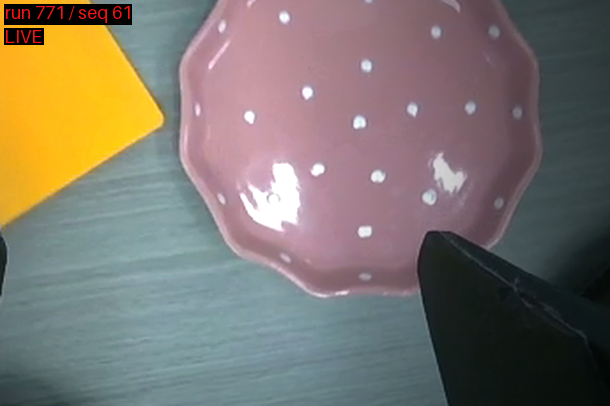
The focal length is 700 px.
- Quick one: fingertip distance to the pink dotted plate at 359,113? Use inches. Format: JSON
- {"result_in": 9.7}
